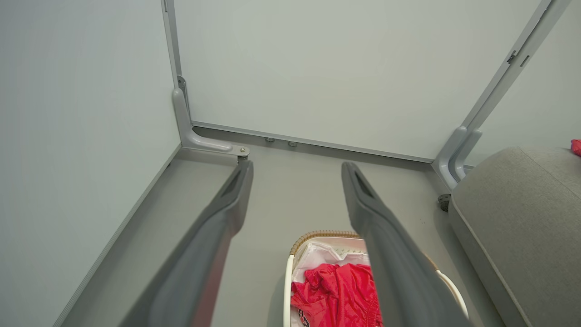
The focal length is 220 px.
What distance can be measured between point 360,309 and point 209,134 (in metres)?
0.818

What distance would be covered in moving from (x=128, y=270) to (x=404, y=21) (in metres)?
0.977

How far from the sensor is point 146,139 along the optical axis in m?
0.541

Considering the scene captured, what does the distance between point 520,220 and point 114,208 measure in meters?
0.890

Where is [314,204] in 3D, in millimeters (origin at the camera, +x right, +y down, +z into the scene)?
(76, 107, 747)

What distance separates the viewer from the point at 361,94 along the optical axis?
0.756 metres

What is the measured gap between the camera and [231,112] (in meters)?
0.830

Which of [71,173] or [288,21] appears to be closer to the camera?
[71,173]

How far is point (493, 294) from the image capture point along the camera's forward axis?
511mm

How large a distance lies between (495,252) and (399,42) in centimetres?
62.4

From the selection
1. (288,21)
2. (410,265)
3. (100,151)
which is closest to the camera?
(410,265)

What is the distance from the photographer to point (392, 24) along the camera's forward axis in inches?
24.32

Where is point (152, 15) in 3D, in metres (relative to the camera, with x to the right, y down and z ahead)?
(-0.320, -0.362, 0.483)

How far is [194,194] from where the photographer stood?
70.5 centimetres

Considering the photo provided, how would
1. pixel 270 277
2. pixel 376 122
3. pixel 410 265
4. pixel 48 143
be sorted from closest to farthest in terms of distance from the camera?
pixel 410 265 < pixel 48 143 < pixel 270 277 < pixel 376 122

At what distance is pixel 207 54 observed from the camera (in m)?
0.701

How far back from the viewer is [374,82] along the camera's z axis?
0.727 m

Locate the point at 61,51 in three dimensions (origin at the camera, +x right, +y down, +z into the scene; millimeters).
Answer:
(-327, -173, 287)

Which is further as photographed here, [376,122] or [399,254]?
[376,122]

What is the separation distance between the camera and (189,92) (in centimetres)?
78.7

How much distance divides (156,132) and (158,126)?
18 millimetres

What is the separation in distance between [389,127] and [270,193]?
0.510m

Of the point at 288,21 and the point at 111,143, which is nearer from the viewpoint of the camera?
the point at 111,143
